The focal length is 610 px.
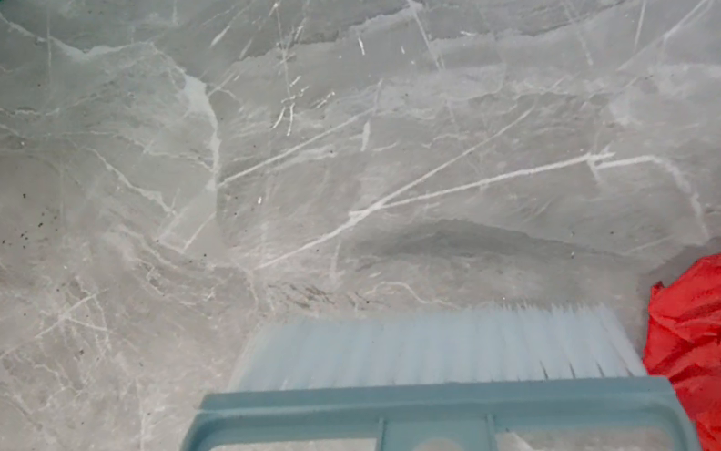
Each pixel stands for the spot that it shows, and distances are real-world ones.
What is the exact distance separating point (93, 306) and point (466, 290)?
0.16 metres

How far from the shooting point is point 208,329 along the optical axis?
0.815ft

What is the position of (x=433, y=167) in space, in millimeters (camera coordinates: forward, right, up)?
(231, 29, 21)

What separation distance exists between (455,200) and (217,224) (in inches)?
3.88

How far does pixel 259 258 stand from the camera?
24.8 centimetres

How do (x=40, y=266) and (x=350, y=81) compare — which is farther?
(x=40, y=266)

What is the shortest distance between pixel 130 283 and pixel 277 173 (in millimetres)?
75

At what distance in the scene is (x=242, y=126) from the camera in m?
0.27

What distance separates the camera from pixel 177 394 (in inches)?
9.71

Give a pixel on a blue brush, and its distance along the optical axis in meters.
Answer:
[437, 433], 0.114 meters

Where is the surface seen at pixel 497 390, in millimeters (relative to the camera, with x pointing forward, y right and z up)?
(119, 28, -31)

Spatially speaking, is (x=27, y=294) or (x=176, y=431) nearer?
(x=176, y=431)

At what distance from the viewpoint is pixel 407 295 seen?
0.731 feet

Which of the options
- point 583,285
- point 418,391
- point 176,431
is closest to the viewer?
point 418,391

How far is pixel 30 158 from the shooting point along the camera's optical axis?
0.993ft

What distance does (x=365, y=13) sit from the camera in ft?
0.85

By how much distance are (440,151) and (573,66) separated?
0.06m

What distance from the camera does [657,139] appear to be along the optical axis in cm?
20.3
